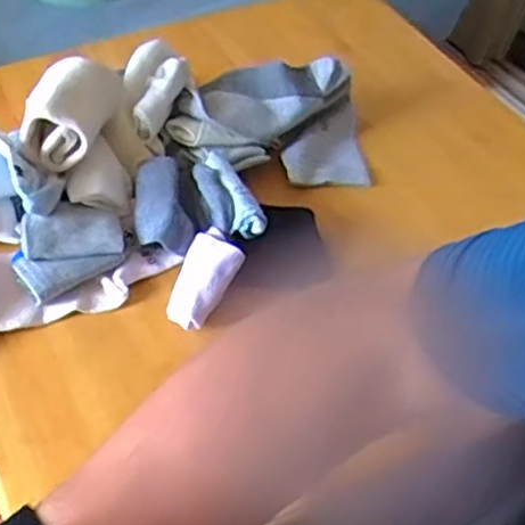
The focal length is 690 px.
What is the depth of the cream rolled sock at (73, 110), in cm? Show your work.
Endpoints: (101, 64), (31, 160)
Actual size: about 9.9 cm
Size in pixels = sqrt((101 - 31)^2 + (160 - 64)^2) = 119 px
Depth = focal length * actual size / size in pixels = 690 * 9.9 / 119 = 57.4 cm
